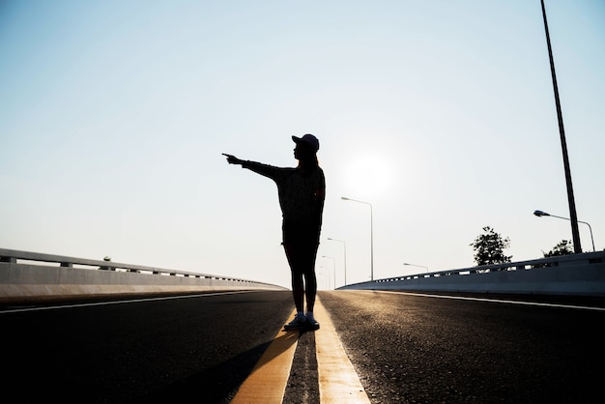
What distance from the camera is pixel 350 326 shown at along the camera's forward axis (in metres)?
5.03

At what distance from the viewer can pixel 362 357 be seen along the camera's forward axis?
309 cm

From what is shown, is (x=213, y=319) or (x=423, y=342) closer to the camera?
(x=423, y=342)

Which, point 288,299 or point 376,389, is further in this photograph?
point 288,299

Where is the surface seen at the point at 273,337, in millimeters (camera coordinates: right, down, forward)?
(-269, 1281, 4160)

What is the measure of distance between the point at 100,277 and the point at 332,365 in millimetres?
10976

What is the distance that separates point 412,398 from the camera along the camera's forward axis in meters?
2.04

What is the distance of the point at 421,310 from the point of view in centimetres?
694

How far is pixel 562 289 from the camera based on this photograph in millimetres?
10836

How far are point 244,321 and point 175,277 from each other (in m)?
13.9

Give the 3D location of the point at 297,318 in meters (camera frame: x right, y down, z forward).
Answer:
(-0.06, 1.32, 5.00)

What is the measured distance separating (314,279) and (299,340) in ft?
3.95

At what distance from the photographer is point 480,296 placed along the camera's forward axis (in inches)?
460

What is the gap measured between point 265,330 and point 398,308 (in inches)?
134

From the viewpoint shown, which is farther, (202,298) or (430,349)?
(202,298)

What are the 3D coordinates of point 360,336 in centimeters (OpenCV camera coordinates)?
(55, 127, 414)

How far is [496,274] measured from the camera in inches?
583

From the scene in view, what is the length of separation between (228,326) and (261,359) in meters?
2.04

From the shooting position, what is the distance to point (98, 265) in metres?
11.1

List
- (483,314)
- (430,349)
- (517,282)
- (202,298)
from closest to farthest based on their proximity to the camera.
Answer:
(430,349), (483,314), (202,298), (517,282)

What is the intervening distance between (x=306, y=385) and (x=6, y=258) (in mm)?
8226

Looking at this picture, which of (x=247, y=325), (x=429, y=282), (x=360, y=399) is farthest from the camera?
(x=429, y=282)

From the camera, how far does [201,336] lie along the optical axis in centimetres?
409
